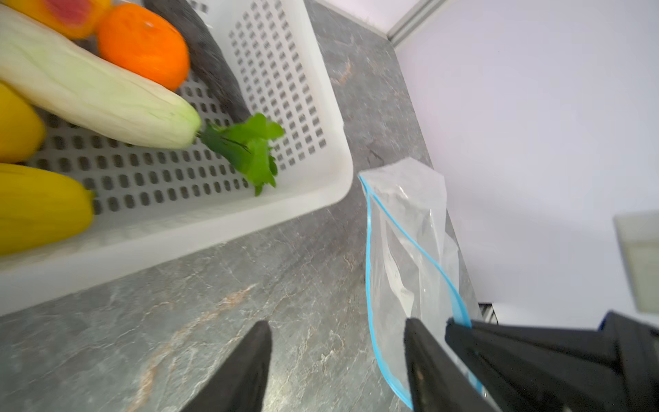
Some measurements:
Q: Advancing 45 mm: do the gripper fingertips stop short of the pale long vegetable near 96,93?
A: Yes.
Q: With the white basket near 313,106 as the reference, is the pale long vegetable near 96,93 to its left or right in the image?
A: left
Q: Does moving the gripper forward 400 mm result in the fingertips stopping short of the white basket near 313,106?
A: No.
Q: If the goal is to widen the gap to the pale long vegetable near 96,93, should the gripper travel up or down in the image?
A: down
